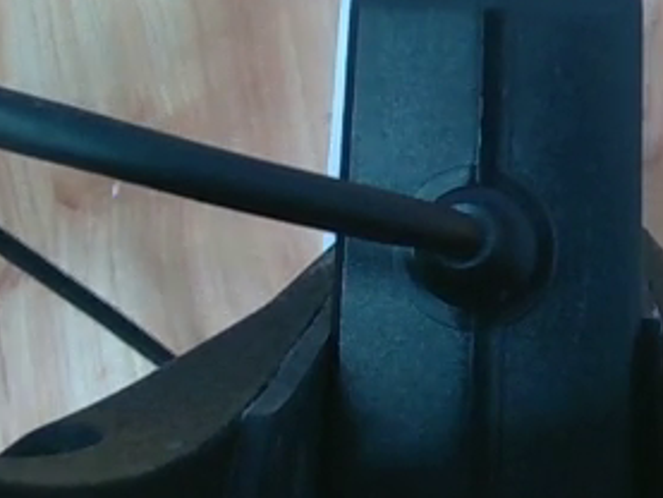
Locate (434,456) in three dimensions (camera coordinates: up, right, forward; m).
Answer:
(-0.019, 0.010, 0.100)

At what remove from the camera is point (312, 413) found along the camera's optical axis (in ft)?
0.324

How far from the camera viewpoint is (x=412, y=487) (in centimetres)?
10.0

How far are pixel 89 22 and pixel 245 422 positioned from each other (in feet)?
0.499

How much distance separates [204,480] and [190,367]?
1.08 inches

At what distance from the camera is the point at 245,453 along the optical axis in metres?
0.080

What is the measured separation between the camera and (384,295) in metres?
0.103

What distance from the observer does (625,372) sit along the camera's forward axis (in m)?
0.096

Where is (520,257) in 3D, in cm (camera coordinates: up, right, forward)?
(-0.1, 1.8, 9.8)

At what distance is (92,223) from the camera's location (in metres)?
0.214

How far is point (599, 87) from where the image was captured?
99mm

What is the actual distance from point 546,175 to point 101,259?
13.1 cm

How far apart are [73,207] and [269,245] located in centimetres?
4.0

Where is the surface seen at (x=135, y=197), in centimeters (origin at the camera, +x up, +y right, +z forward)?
(1.1, -3.7, 21.2)

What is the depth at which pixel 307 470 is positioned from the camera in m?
0.097

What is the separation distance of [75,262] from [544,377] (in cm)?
13.5

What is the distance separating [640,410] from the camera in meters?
0.096
